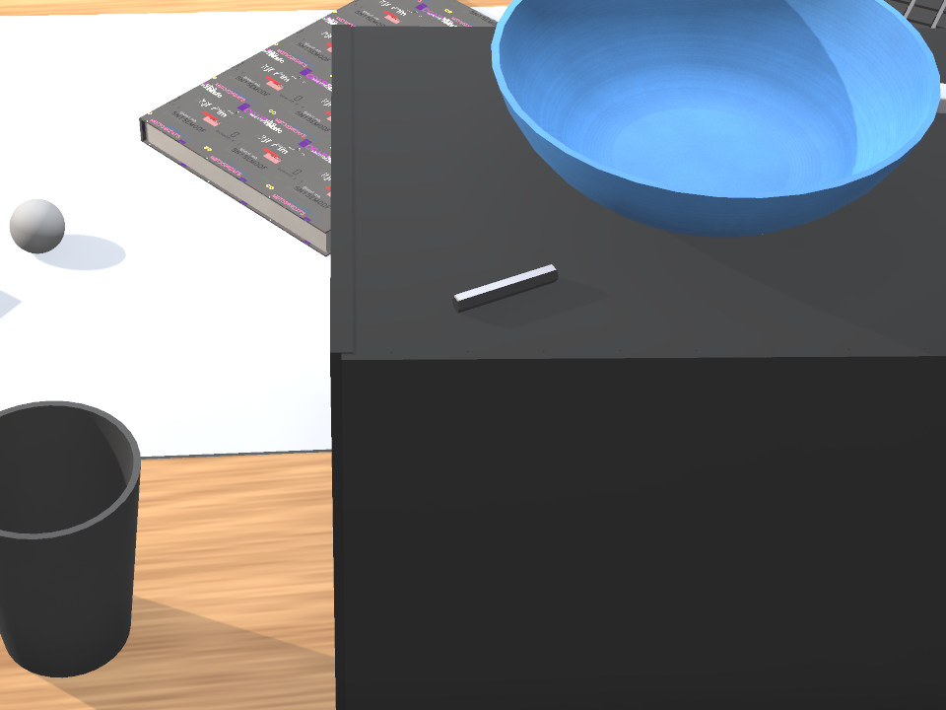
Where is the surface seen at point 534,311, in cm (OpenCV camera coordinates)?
(2.3, -1.6, 74.9)

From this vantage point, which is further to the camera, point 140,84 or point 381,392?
point 140,84

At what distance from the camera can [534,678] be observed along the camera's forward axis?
852 millimetres

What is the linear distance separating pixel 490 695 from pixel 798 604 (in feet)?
0.447

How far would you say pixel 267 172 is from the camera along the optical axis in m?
1.138

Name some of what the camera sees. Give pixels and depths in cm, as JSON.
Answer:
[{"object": "cup", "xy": [78, 566], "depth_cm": 83.6}]

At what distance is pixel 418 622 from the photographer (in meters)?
0.824

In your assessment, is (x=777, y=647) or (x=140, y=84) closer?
(x=777, y=647)

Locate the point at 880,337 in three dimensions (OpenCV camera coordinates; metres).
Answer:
(0.150, -0.006, 0.745)

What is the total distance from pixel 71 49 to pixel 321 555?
1.474ft

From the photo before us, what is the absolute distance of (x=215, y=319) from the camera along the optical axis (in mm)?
1069

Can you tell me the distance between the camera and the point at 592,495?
779mm

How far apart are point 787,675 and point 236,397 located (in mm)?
325

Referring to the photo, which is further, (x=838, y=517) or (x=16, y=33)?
(x=16, y=33)

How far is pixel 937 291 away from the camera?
2.512ft

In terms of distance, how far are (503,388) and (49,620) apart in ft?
0.809

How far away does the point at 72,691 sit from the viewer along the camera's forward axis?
0.887m

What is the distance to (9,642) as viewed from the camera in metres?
0.885
